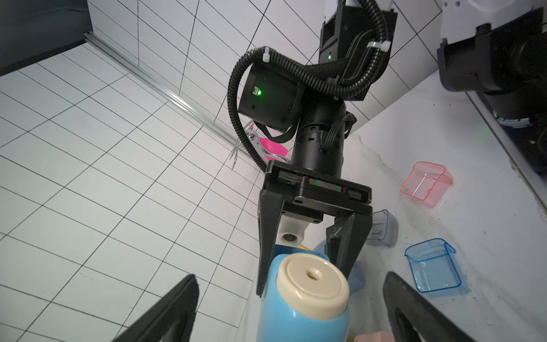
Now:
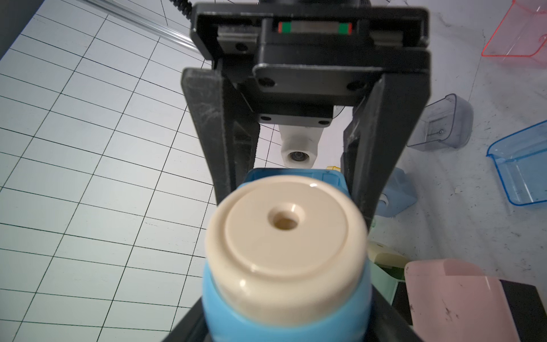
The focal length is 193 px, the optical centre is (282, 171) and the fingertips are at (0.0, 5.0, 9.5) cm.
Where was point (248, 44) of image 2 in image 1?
[291, 181]
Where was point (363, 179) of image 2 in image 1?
[342, 262]
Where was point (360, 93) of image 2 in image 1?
[341, 214]
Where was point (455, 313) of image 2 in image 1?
out of view
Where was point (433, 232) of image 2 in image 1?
[375, 312]
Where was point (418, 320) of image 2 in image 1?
out of view
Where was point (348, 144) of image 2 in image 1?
[330, 238]
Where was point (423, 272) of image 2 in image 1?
[368, 341]
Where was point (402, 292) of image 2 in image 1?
out of view
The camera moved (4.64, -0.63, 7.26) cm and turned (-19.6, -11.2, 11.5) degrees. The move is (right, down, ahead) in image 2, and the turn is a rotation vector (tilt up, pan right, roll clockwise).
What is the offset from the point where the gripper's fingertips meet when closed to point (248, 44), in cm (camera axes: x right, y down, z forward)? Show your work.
In image 1: (291, 181)
Lens distortion: small
Without the rotation = (291, 181) rotated by (19.6, 11.2, -11.5) degrees = (326, 107)
Shift in x = 326 − 248 = 78 px
Pixels from centre = 326 − 282 = 44 px
Depth = (focal length × move right − pixels from centre × move ahead) / shift = (193 × 4.64 − 44 × 7.26) / 78 = (895.52 − 319.44) / 78 = 576.08 / 78 = 7.4 cm
Right of the camera ≈ -1.3 cm
Down from the camera ≈ -4.6 cm
From the fingertips = (right, down, depth) − fingertips = (-1.3, -4.6, 7.4) − (0.0, 5.0, 9.5) = (-1.3, -9.6, -2.1) cm
Between the fingers? no
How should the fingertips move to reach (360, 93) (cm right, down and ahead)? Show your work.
In image 1: (341, 214)
Lens distortion: small, but non-square pixels can throw off triangulation
Depth by eye ≈ 7.9 cm
Right of the camera ≈ 3.2 cm
Down from the camera ≈ -3.0 cm
From the fingertips = (right, down, depth) − fingertips = (3.2, -3.0, 7.9) − (0.0, 5.0, 9.5) = (3.2, -8.0, -1.6) cm
Between the fingers? no
